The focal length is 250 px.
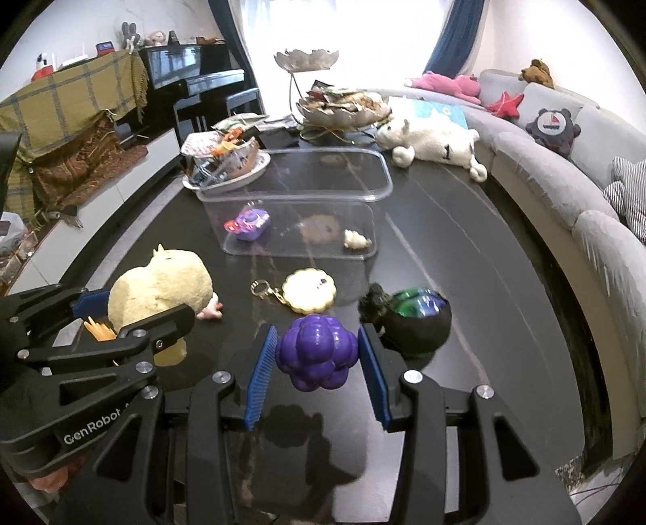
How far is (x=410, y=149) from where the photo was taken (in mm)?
520

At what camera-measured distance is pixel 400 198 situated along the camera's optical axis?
0.417 m

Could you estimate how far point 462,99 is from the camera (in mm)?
1652

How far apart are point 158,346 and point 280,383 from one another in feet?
0.444

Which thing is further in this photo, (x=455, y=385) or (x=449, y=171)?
(x=449, y=171)

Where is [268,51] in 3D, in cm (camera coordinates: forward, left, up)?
(194.8, 52.1, 231.3)

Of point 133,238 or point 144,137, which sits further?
point 144,137

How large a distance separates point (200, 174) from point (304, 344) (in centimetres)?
47.9

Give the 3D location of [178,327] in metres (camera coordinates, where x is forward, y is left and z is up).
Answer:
(0.124, 0.079, -0.037)

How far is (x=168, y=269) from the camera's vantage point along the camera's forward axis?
12.9 cm

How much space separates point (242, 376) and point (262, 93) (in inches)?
116.49

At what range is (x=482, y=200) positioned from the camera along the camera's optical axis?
0.412 meters

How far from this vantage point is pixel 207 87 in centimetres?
141.7

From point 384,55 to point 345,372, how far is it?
2.970 m

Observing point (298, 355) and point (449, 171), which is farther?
point (449, 171)

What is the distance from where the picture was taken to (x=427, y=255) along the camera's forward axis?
311 mm

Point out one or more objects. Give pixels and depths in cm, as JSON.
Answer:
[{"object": "yellow keychain", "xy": [309, 292], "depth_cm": 26.5}, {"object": "purple grape toy", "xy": [317, 351], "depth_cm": 9.5}]

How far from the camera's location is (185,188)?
515 mm
